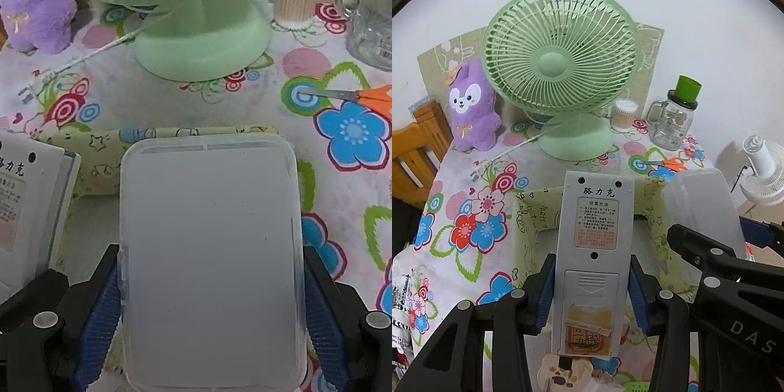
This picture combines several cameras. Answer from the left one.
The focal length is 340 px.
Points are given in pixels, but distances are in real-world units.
straight-line distance the point at (43,92) to the point at (212,305) - 41.0 cm
camera-to-point at (212,305) distance - 9.9 cm
the point at (192,164) depth - 10.7 cm
